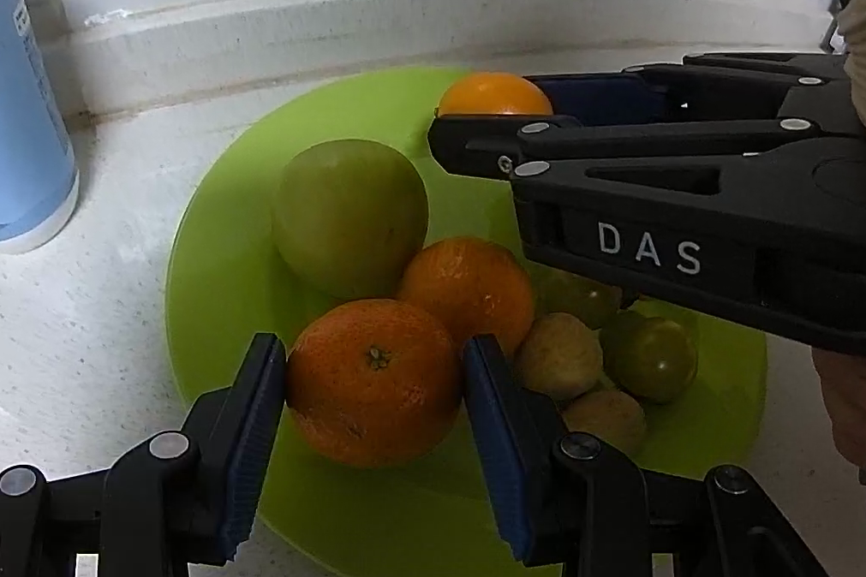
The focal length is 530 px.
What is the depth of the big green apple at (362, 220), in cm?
16.0
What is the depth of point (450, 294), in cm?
14.1
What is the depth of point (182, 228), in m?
0.17
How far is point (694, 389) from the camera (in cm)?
15.3
